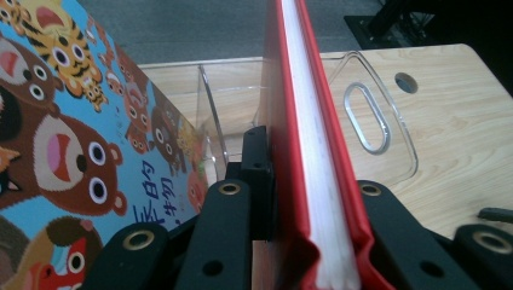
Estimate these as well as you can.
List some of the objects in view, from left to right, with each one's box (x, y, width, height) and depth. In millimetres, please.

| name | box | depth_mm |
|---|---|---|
| blue cartoon animal book | [0, 0, 207, 290] | 121 |
| black plastic part | [80, 224, 88, 66] | 65 |
| black plastic part | [174, 179, 78, 111] | 64 |
| black plastic part | [240, 126, 36, 114] | 100 |
| clear acrylic bookend | [323, 51, 96, 135] | 259 |
| black plastic part | [344, 16, 58, 34] | 1607 |
| black metal stand | [345, 0, 65, 50] | 1586 |
| black plastic part | [358, 181, 120, 108] | 64 |
| black plastic part | [450, 225, 63, 64] | 68 |

